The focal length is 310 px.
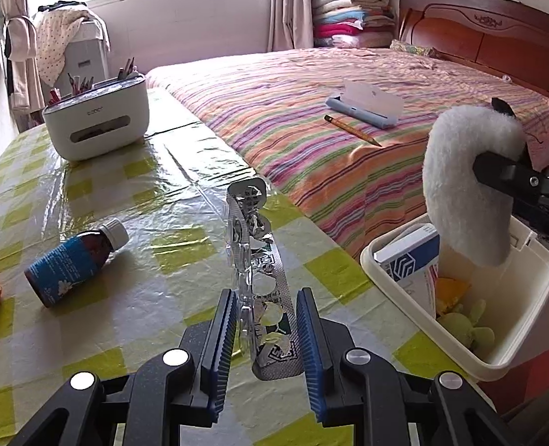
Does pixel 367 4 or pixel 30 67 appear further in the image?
pixel 367 4

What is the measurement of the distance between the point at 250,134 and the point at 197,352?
50.8 cm

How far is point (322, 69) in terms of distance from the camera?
1.050 metres

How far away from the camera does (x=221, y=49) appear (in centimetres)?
254.7

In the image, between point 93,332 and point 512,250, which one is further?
point 512,250

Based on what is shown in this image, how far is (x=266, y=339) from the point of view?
4.27 inches

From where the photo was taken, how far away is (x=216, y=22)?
2.385m

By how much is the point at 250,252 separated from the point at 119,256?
0.710 ft

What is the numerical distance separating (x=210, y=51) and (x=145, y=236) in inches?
108.87

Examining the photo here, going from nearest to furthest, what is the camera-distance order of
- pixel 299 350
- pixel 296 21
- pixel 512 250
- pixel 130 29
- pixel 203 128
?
pixel 299 350 < pixel 512 250 < pixel 203 128 < pixel 130 29 < pixel 296 21

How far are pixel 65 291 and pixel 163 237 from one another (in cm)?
11.9

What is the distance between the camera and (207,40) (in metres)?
2.439

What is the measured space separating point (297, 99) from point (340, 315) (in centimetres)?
56.4

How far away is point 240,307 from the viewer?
0.115 meters

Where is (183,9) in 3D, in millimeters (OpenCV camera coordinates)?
(-787, -1897, 2172)

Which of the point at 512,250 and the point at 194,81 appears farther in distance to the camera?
the point at 194,81

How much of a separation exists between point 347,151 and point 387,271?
0.806 ft

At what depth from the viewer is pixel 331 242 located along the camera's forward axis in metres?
0.295

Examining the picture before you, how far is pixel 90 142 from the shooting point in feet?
1.501

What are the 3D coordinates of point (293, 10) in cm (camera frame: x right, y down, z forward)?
(19.4, -200.9, 241.0)

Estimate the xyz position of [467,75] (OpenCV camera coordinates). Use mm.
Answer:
(1083, -819, 1327)

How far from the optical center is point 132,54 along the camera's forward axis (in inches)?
85.60

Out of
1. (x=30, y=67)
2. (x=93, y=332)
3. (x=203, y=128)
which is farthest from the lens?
(x=30, y=67)
